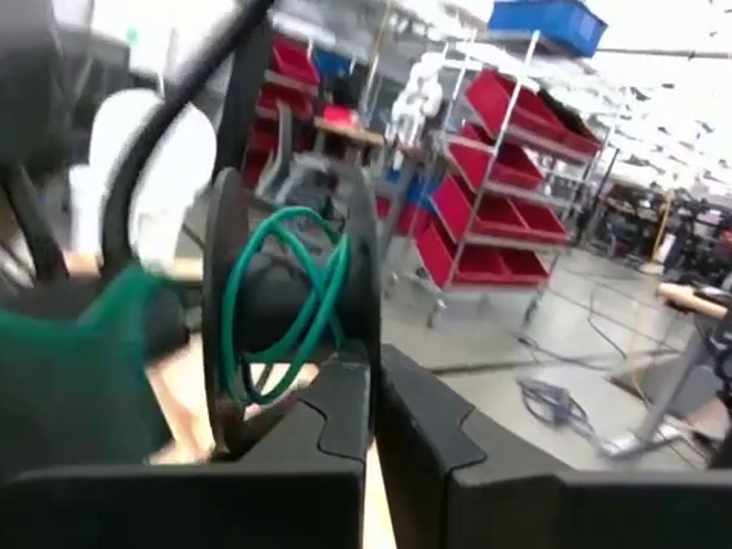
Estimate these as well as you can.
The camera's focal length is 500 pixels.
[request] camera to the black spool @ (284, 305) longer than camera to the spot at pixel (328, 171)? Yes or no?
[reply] no
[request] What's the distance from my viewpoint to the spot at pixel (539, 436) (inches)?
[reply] The camera is 86.4 inches from the spot at pixel (539, 436).
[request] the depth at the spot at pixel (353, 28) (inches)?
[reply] The depth is 205.5 inches.
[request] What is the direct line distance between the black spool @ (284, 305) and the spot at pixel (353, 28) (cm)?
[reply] It comes to 574.2 centimetres.
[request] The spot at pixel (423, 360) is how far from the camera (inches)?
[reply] 101.7 inches or so.
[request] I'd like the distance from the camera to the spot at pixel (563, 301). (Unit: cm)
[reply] Approximately 460.8 centimetres.
